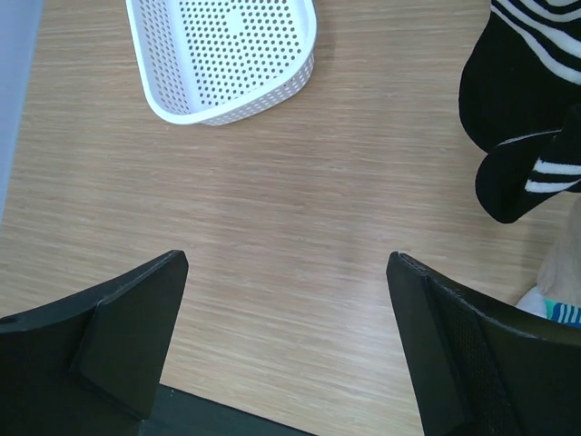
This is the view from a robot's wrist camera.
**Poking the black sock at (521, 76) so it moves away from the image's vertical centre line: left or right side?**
left

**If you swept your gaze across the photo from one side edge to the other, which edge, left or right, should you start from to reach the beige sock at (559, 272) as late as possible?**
left

